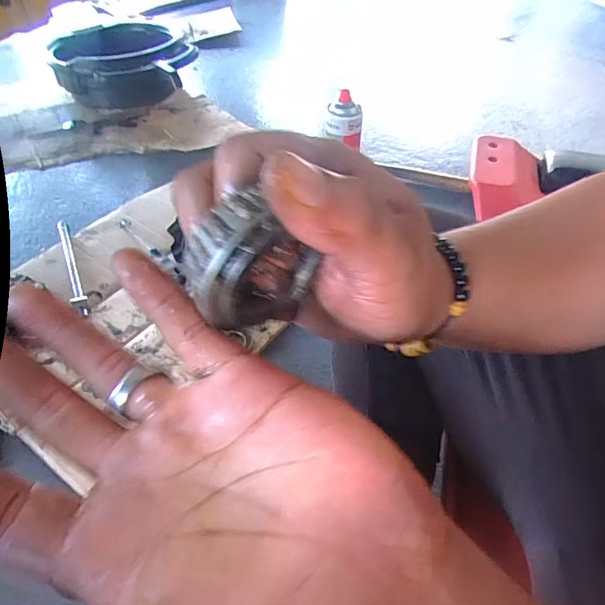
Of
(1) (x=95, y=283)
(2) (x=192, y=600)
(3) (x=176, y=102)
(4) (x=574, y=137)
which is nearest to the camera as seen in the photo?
(2) (x=192, y=600)

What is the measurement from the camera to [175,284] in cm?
15.8

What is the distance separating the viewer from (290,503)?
130mm

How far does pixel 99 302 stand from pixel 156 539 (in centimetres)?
69.2

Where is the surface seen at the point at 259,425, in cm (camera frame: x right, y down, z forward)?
(-1.3, 3.8, 14.3)

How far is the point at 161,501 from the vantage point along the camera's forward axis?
0.136 metres

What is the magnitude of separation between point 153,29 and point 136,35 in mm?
54

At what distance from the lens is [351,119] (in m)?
0.805

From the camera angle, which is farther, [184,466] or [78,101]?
[78,101]

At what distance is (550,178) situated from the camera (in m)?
0.817

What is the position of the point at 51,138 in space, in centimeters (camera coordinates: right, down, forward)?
(-63.1, -41.1, 115.7)

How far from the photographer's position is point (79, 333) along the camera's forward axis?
0.163m

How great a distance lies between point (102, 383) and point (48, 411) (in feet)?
0.061

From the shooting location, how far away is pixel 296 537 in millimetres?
124

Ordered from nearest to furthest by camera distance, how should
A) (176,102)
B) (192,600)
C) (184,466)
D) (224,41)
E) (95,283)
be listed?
1. (192,600)
2. (184,466)
3. (95,283)
4. (176,102)
5. (224,41)

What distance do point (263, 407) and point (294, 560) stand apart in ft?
0.143

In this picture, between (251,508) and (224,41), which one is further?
(224,41)

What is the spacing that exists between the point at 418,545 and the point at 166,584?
0.068m

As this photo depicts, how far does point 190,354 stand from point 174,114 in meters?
1.259

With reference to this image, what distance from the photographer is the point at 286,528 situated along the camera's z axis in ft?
0.414

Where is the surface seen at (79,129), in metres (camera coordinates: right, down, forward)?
(-0.583, -0.454, 1.207)

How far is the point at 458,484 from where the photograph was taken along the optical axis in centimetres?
45.6

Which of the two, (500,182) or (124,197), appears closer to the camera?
(500,182)
